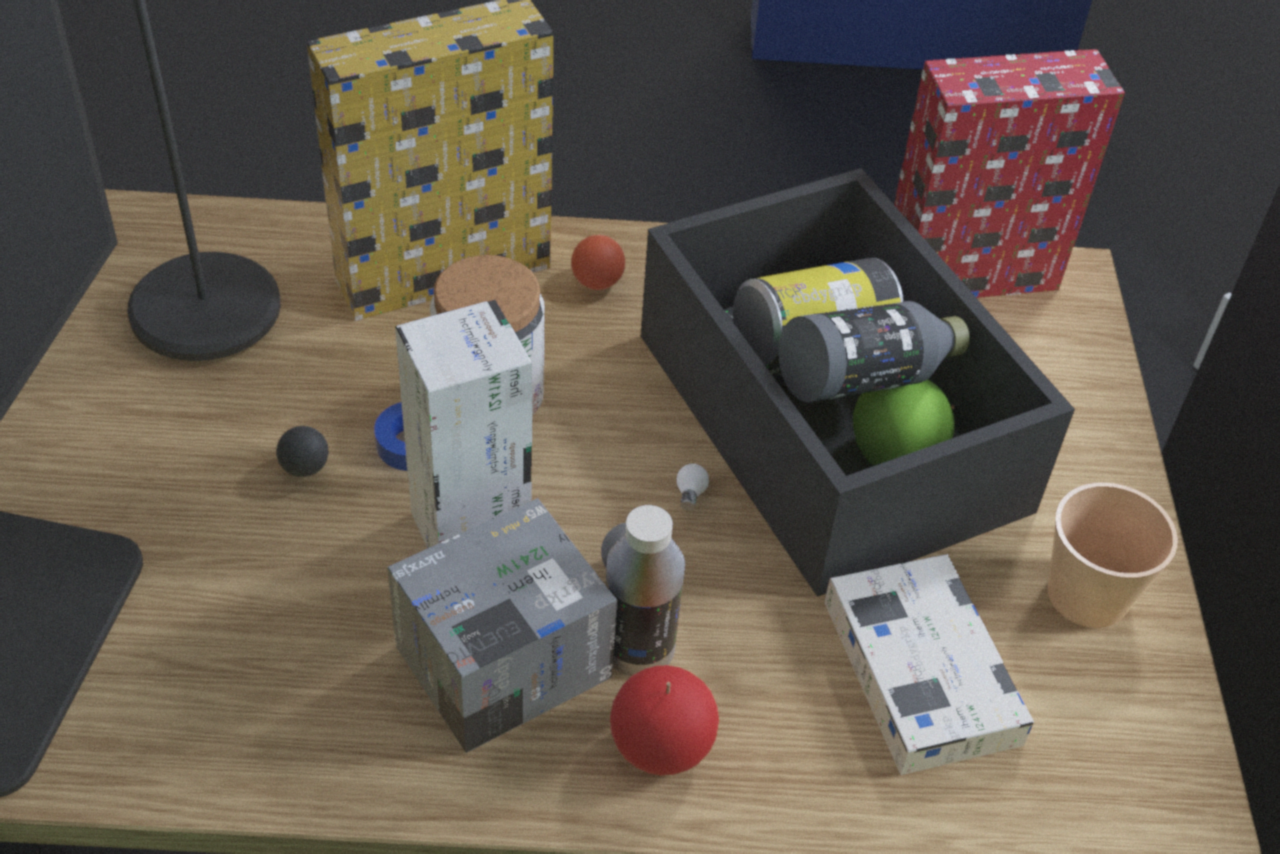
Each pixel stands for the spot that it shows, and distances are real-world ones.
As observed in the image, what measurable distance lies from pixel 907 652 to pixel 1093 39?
2.268m

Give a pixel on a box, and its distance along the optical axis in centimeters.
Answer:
[1007,163], 130.5 centimeters

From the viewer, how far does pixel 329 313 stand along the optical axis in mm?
1364

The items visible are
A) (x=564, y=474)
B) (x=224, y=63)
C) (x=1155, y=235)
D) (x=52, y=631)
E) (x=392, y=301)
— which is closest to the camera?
(x=52, y=631)

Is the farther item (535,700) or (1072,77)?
(1072,77)

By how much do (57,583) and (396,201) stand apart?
1.290 feet

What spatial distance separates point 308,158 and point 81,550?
1.651m

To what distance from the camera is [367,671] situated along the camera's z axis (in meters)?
1.125

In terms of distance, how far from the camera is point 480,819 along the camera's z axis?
1052mm

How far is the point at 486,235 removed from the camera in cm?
135.5

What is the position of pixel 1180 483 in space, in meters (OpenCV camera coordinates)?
(0.551, 0.058, 1.630)

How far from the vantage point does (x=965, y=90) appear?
4.142ft

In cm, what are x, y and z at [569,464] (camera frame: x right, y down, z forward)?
(-5.6, 3.0, 126.3)

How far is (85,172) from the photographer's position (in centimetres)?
114.2

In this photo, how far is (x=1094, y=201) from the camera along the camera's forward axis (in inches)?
108.26

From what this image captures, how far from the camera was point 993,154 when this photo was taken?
1.295 meters

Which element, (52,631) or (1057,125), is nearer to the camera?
(52,631)

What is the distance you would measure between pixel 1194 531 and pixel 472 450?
82.8cm
